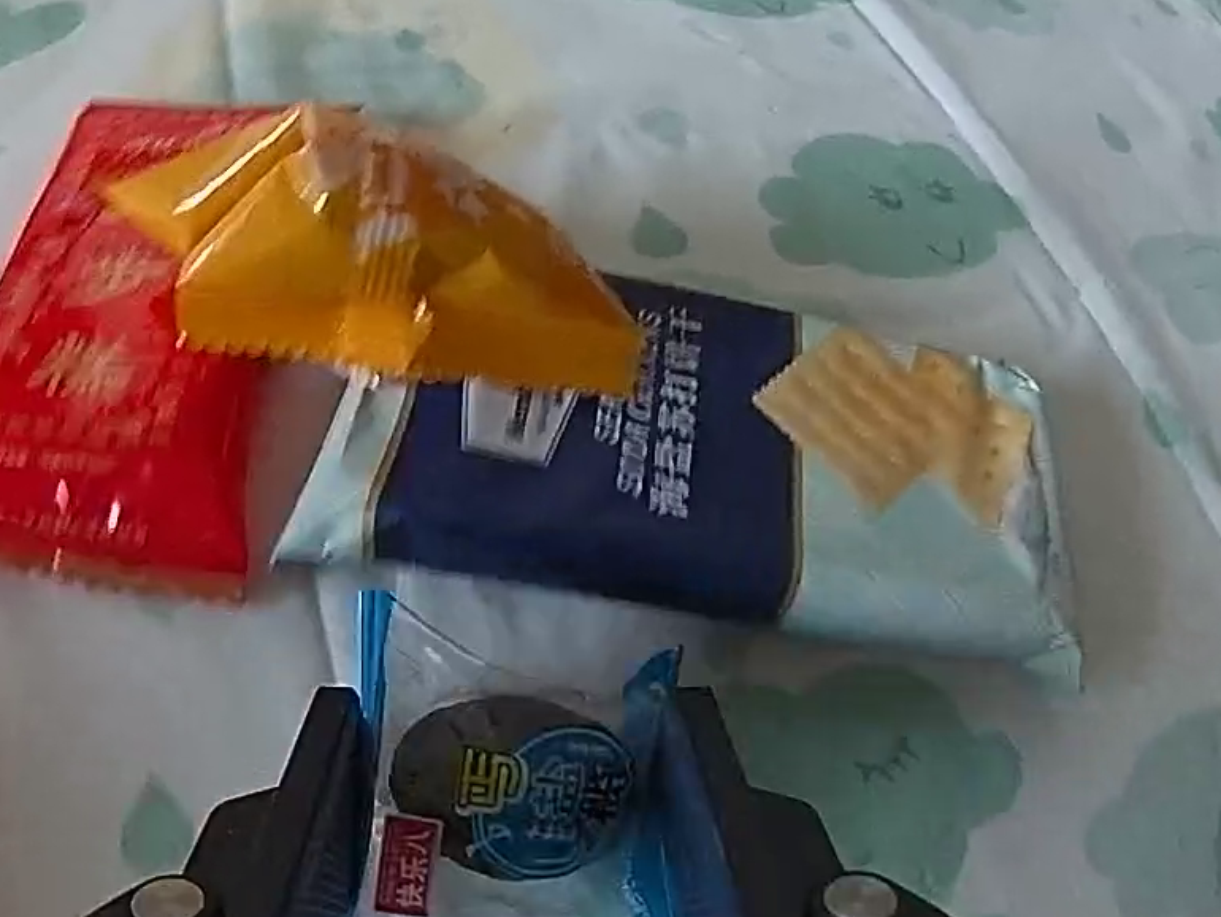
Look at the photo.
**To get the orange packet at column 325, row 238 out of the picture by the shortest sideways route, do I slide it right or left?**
left

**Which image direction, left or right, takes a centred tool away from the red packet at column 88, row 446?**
right

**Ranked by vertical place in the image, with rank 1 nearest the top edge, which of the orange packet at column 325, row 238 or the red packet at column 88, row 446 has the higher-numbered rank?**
the red packet

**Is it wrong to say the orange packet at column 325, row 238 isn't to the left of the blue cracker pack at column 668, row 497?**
yes

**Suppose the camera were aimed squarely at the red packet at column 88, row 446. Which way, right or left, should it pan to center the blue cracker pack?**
right

